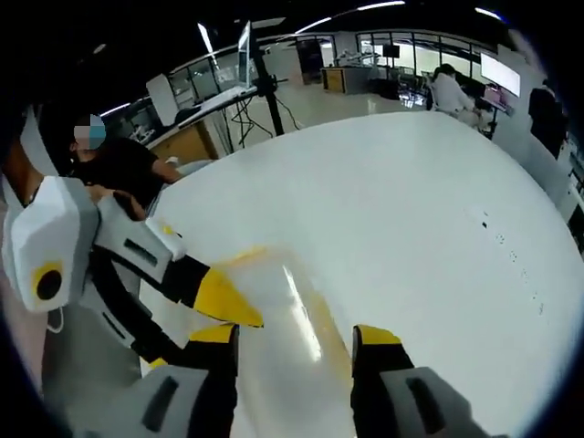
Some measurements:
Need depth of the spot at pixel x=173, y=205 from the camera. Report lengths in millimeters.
About 379 millimeters.

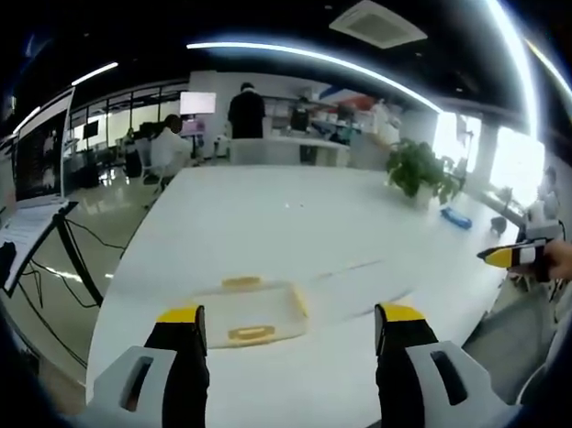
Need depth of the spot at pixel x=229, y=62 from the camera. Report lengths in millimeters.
About 3390 millimeters.

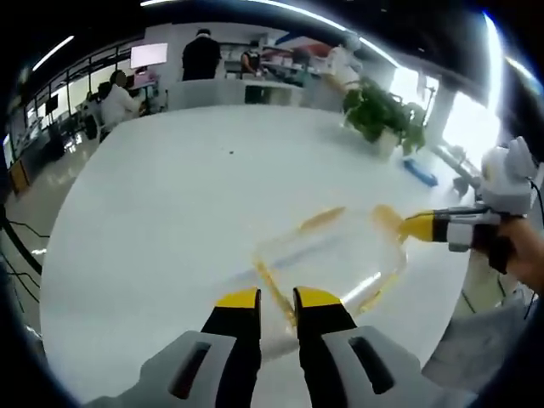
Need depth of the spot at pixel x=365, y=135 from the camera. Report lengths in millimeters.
About 607 millimeters.

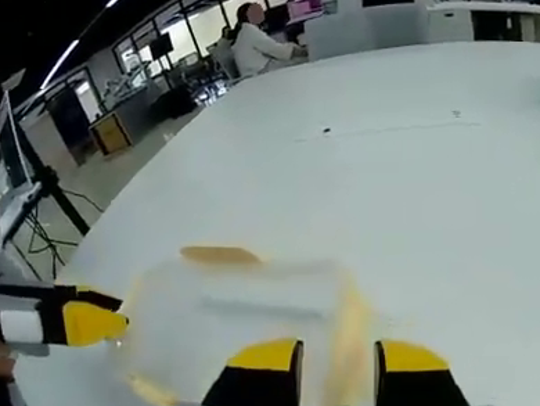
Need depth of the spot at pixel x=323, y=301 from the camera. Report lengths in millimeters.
About 223 millimeters.

